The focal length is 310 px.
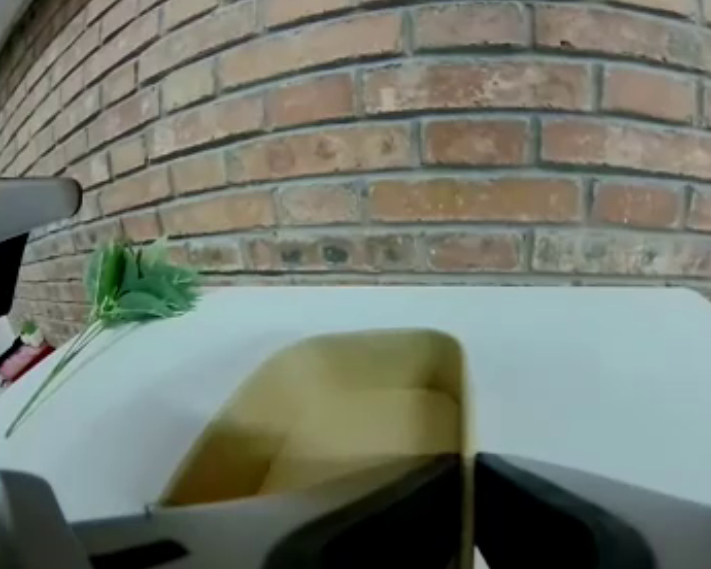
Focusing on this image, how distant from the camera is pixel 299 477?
160mm

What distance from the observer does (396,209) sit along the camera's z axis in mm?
338

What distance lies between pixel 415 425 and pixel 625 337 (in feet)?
0.656

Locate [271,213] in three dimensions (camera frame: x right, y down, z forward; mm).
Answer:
(-107, -87, 402)

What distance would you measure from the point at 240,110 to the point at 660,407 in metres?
0.503

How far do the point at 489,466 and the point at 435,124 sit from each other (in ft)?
0.995

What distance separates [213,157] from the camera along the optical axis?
40.7cm

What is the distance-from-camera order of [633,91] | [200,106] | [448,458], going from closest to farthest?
1. [448,458]
2. [633,91]
3. [200,106]

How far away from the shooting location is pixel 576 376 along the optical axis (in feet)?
0.574

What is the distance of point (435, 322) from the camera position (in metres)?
0.281

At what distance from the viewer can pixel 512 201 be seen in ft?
0.936

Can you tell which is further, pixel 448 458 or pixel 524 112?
pixel 524 112

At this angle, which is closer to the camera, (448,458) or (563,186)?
(448,458)

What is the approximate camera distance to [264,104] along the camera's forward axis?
1.156ft

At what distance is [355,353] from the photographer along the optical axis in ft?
0.582

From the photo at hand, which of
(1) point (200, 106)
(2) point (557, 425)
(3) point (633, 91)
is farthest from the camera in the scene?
(1) point (200, 106)

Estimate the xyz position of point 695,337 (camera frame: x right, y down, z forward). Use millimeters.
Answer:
(284, 44, 158)

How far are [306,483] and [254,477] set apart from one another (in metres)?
0.029

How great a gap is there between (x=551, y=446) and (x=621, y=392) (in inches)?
2.76

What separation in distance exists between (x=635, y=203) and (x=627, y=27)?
7.20 inches

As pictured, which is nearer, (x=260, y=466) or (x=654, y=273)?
(x=260, y=466)

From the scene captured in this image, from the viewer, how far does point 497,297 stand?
0.298 metres

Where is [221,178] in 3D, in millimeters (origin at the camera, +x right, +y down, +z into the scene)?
(-179, -136, 413)
